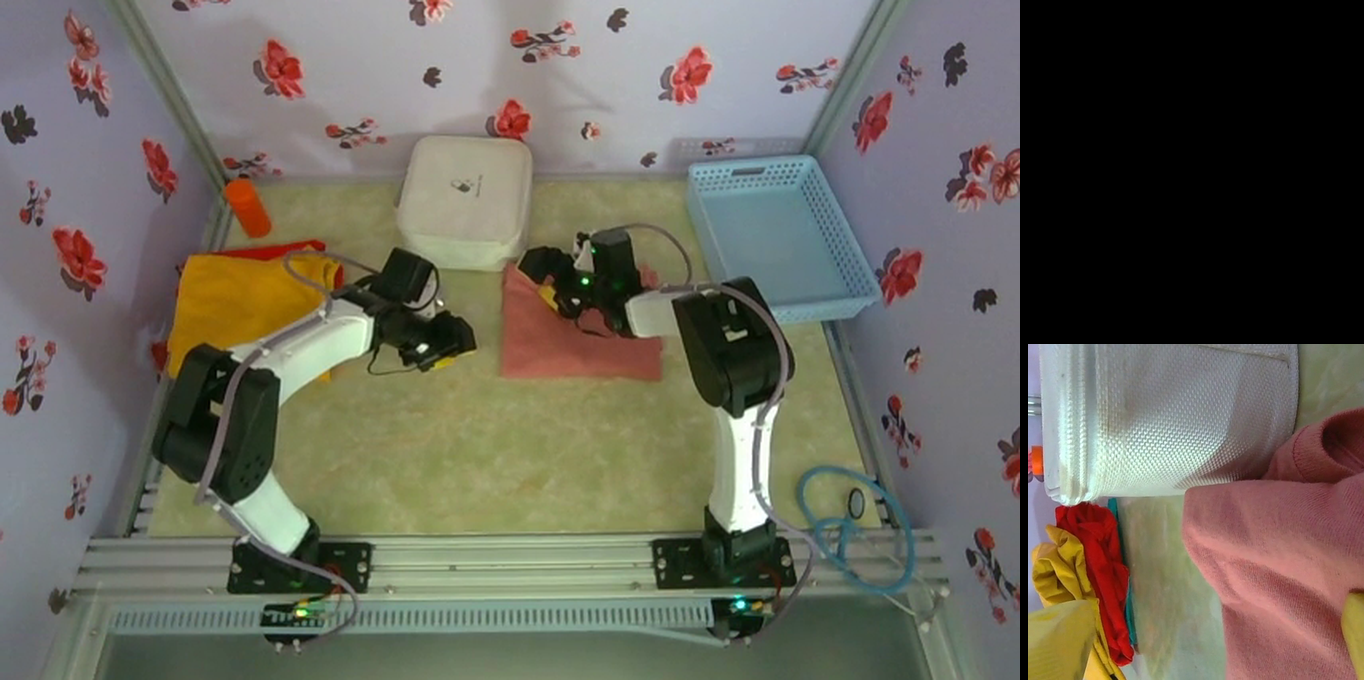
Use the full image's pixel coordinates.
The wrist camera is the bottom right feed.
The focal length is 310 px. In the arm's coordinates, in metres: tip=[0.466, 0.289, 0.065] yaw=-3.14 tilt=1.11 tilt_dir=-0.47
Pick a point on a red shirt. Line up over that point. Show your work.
Red shirt: at (1104, 563)
Going straight down, the gripper lands at: (1285, 594)
Offset right in the image ≈ -0.326 m
Offset up in the image ≈ -0.056 m (measured in the arm's xy plane; from this camera angle, the point appears above the landing spot)
Image right, in the arm's axes = (cos(yaw), sin(yaw)) = (cos(-3.14), sin(-3.14)) = (-1.000, -0.002)
Image up, in the arm's axes = (-sin(yaw), cos(yaw)) = (0.002, -1.000)
Move = offset right × image right + offset up × image up = -0.326 × (-1.000, -0.002) + (-0.056) × (0.002, -1.000) = (0.326, 0.057) m
Target = tip + move = (0.466, 0.289) + (0.326, 0.057) = (0.792, 0.346) m
Length of the move = √(0.326² + 0.057²) = 0.331 m
Already lined up (within 0.02 m)? 0.331 ≥ 0.02, so no
